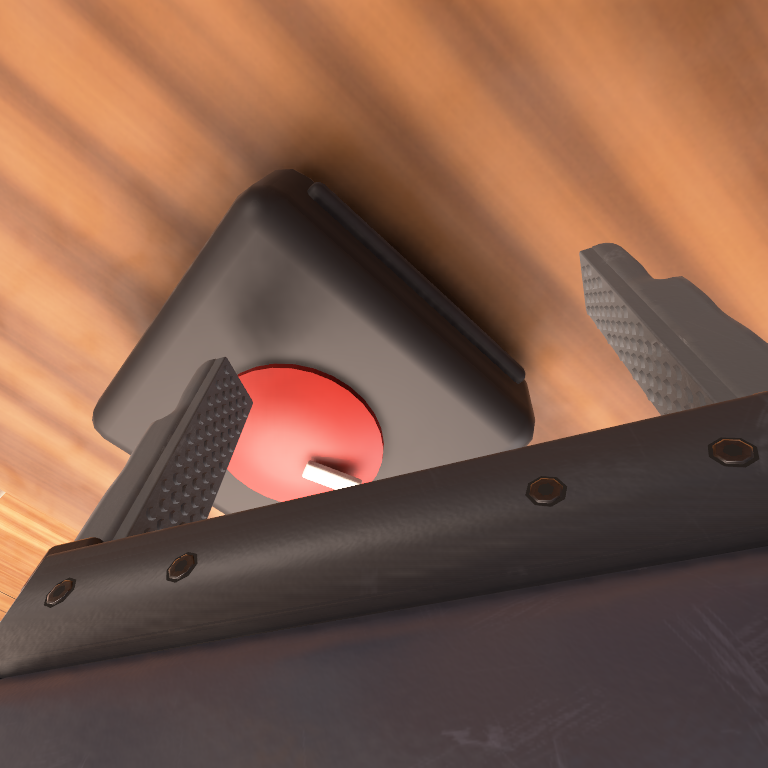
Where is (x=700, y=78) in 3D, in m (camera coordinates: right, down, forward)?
(0.102, -0.099, 0.161)

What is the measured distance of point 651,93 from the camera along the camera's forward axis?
6.47 inches

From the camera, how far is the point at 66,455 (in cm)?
29.3

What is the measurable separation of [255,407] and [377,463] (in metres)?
0.05

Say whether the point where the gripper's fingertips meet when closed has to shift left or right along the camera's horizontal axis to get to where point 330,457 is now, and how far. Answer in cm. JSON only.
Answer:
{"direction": "left", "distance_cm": 2.5}

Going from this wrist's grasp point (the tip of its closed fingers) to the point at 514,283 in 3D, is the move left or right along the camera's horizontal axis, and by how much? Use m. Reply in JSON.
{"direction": "right", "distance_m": 0.049}

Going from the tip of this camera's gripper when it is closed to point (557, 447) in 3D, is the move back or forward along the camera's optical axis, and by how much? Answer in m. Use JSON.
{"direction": "back", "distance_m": 0.090}

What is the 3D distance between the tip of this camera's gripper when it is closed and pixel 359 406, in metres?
0.04

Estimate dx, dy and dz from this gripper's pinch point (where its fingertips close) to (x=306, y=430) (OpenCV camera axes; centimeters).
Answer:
(-3.3, 3.3, 2.7)

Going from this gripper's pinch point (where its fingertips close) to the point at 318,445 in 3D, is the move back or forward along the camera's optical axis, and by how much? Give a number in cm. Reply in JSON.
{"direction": "forward", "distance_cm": 3.0}

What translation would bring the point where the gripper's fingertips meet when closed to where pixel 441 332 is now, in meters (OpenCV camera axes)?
(0.016, -0.003, 0.023)

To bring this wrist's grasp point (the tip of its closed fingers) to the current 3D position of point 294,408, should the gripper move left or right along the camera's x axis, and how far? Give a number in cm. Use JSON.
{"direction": "left", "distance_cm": 3.7}

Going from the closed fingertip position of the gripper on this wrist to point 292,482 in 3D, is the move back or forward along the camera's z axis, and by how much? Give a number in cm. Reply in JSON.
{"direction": "forward", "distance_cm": 4.2}

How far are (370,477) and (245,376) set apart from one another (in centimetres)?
6.3

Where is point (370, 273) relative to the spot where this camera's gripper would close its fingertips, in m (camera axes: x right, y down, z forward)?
(-0.009, -0.022, 0.012)

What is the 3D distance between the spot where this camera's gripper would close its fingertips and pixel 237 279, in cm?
5.7

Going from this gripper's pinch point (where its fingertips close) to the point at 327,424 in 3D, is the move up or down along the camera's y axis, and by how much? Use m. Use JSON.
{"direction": "down", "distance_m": 0.030}

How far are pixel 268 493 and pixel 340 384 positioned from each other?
0.207 feet

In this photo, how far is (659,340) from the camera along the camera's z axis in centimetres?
9.7

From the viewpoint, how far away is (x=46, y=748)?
5.3cm
